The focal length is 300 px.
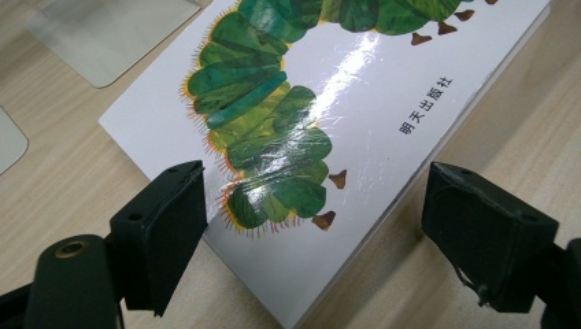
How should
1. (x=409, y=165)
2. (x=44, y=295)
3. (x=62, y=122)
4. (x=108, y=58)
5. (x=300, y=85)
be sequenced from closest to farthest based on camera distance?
(x=44, y=295)
(x=409, y=165)
(x=300, y=85)
(x=62, y=122)
(x=108, y=58)

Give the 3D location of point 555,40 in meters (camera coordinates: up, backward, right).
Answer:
(0.057, -0.136, 0.122)

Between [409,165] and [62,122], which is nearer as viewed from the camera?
[409,165]

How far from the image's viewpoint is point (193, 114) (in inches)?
4.45

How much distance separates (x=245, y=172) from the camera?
10.0cm

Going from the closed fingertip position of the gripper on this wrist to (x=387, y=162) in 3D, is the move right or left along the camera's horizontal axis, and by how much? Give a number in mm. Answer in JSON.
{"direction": "right", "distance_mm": 18}

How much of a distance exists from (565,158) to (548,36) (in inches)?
2.62

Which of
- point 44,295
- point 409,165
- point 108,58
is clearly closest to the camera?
point 44,295

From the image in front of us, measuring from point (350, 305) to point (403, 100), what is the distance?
0.068m

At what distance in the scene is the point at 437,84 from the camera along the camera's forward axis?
92mm

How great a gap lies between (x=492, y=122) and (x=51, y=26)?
29.8cm

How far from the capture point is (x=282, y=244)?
0.088 m

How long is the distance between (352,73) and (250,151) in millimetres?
45

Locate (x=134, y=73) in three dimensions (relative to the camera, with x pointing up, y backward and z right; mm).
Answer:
(55, -180, -94)

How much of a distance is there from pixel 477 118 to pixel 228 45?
0.108 meters

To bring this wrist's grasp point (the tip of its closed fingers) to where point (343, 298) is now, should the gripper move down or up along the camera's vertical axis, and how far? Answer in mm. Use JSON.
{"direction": "down", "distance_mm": 38}

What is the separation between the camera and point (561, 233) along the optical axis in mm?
98

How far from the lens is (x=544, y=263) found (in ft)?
0.200

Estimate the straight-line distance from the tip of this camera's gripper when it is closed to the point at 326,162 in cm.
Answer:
2.0

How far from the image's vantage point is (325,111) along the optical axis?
0.100 metres

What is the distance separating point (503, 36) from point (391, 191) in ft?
0.204

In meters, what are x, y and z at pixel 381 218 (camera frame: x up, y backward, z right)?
(-0.016, -0.085, 0.026)

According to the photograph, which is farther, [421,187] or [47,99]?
[47,99]

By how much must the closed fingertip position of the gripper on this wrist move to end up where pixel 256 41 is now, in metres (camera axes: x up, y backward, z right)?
(0.055, -0.006, -0.024)

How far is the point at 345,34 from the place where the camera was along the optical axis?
108 millimetres

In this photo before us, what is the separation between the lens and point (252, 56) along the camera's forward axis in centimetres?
11.6

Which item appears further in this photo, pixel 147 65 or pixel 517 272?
pixel 147 65
